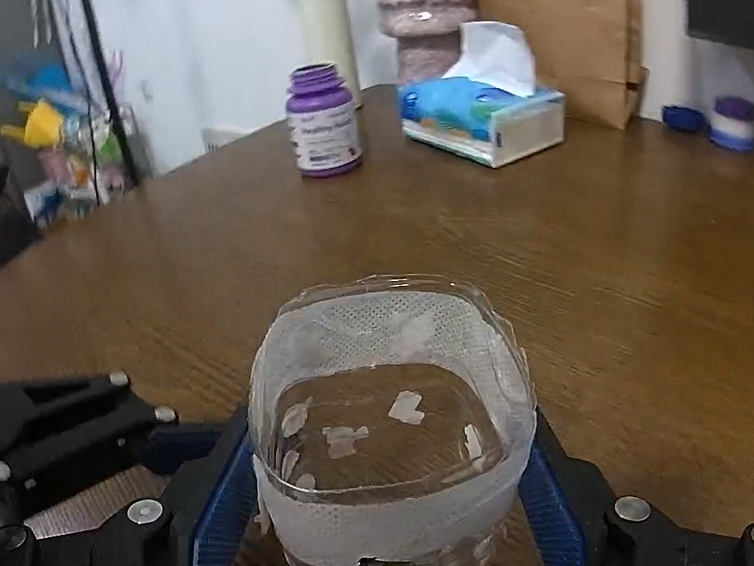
Were the photo reflected across its horizontal midline, where would the tissue pack end up, left or right?
Answer:
right
Scanning the image from left to right, is the purple jar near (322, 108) passed before the tissue pack?
Answer:
yes
